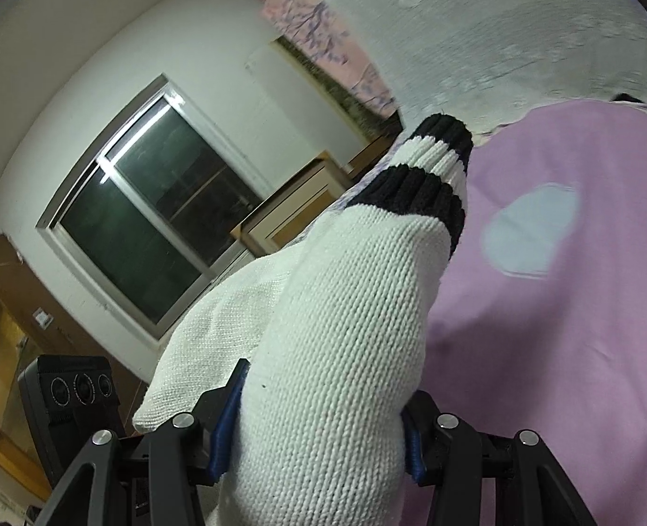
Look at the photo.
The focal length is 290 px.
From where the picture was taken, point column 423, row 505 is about 14.8 centimetres away.
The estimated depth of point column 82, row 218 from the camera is 132.8 centimetres.
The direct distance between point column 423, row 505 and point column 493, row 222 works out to 34.0 centimetres.
